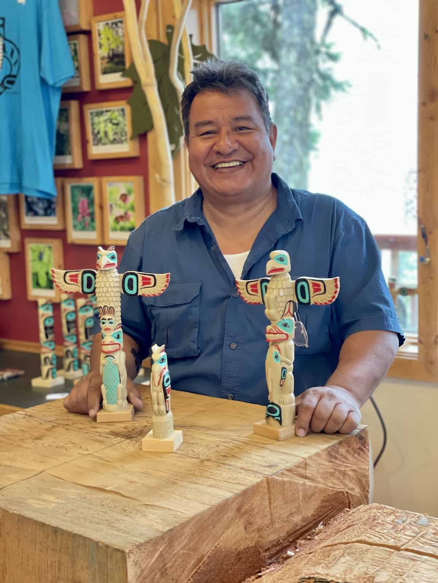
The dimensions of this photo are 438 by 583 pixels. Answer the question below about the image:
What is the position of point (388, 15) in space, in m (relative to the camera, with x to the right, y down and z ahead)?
(0.72, -1.17, 2.78)

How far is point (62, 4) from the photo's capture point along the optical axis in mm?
2900

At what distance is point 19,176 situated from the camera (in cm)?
293

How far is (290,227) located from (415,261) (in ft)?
3.97

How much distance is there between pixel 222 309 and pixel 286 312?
0.42 metres

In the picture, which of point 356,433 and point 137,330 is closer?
point 356,433

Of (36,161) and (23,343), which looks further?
(23,343)

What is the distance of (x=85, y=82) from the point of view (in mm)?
2906

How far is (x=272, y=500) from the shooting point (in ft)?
3.29

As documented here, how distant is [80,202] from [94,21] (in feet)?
2.58

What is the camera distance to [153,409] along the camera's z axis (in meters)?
1.14

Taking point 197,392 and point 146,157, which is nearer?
point 197,392

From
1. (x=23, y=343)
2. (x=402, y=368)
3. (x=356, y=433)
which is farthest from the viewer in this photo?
(x=23, y=343)

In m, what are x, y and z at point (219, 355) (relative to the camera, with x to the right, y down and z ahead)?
(0.00, 0.16, 1.60)

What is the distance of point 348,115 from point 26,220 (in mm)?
1634

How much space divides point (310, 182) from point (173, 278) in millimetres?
1867

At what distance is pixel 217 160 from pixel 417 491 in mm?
1523

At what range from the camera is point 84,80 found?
2902 millimetres

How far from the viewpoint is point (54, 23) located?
2773 millimetres

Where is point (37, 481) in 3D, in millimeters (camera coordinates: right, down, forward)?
(-279, 293, 1016)

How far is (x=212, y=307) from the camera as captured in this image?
5.32 feet

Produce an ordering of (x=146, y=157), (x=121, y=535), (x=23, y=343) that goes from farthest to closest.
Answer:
(x=23, y=343) > (x=146, y=157) > (x=121, y=535)

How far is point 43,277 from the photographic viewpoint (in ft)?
10.6
